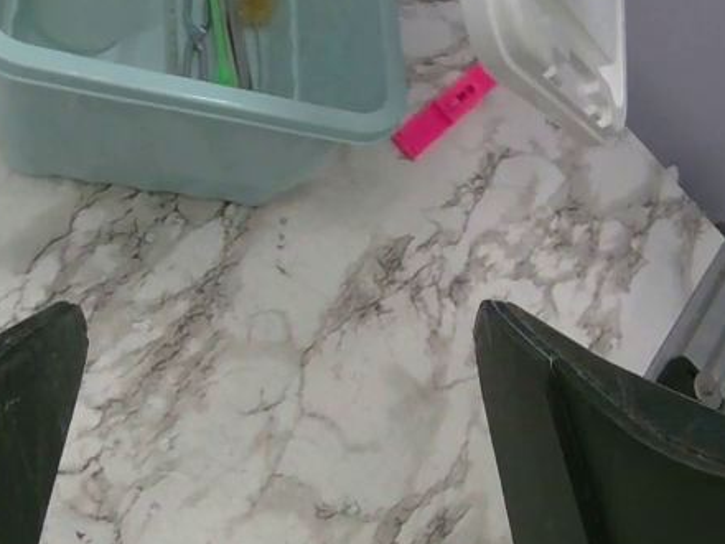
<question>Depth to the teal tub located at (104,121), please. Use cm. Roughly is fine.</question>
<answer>around 35 centimeters</answer>
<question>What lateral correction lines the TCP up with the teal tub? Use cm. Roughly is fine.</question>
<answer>left 9 centimeters</answer>
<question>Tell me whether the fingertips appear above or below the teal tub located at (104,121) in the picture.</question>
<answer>below</answer>
